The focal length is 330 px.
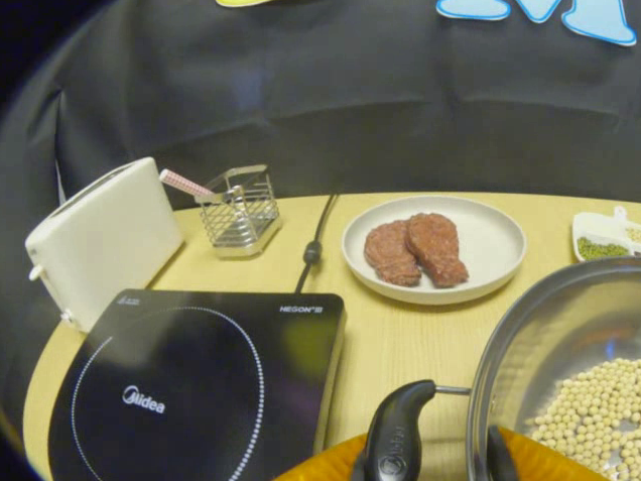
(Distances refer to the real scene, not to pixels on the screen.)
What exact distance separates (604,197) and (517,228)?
342mm

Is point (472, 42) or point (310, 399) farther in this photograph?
point (472, 42)

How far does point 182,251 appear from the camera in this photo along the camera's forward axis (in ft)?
1.736

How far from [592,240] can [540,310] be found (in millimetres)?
246

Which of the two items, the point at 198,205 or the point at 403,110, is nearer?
the point at 403,110

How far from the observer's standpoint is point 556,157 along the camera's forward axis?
1.453ft

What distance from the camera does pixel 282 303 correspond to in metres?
0.256

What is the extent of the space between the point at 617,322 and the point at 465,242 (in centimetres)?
22.5

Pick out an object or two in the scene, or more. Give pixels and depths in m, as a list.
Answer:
- black induction cooktop [190, 393]: 0.193 m

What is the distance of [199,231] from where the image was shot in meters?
0.583

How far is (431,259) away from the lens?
311 mm

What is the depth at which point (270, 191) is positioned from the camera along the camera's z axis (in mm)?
489

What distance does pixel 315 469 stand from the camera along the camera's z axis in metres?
0.091

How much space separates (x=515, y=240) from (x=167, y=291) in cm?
38.7

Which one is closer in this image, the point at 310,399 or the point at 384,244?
the point at 310,399

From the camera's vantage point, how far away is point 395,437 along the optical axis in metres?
0.098

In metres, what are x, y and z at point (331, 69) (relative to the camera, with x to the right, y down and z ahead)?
(-0.013, -0.326, 0.481)

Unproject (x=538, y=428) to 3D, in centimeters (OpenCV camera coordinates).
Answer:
(12.5, 13.5, 13.4)
